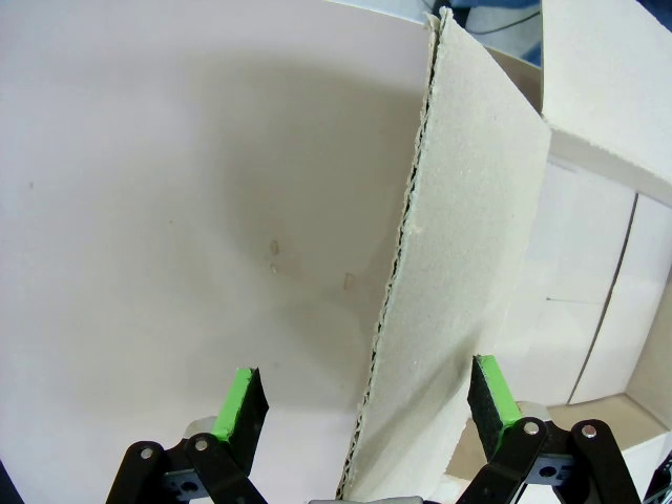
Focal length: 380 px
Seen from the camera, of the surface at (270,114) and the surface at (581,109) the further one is the surface at (270,114).
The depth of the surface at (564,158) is 24.7 cm.
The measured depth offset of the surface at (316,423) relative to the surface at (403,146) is 5.5 cm.
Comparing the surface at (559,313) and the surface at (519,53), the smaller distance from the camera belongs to the surface at (519,53).
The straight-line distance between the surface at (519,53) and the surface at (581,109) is 11.3 cm.
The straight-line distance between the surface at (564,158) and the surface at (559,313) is 14.8 cm.
